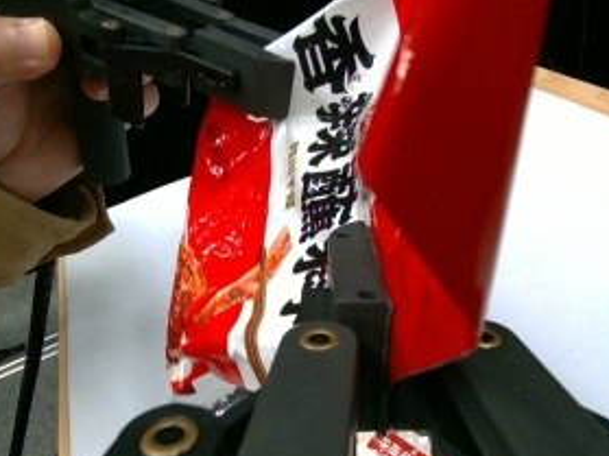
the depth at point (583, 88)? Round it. From the lens, point (583, 88) is about 0.51 m away.
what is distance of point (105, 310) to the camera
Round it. Measured from the camera, point (105, 310) is 0.37 m away.
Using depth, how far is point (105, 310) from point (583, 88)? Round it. The actual distance between point (105, 310) and point (583, 88) is close to 0.53 m.
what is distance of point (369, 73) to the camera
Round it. From the viewpoint of this photo, point (369, 73) is 0.16 m away.
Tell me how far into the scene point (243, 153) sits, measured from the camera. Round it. Looking through the camera, point (243, 153) is about 0.20 m away.
